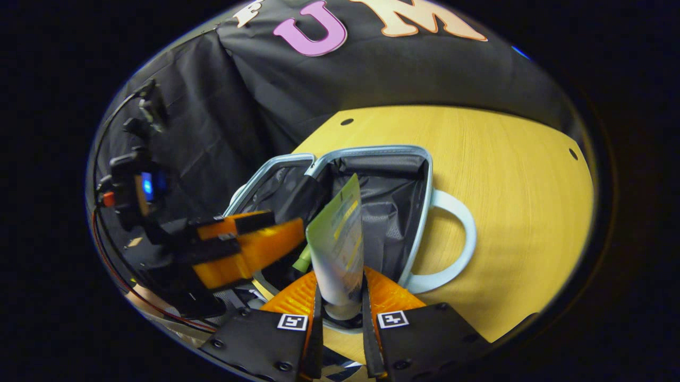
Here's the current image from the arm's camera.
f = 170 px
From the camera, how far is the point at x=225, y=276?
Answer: 3.5in.
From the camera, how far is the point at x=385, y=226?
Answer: 9.8in.
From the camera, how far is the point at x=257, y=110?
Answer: 27.1in.
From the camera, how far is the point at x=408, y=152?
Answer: 10.1in.
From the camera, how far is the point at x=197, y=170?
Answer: 25.4in.
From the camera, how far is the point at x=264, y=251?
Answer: 4.7in.
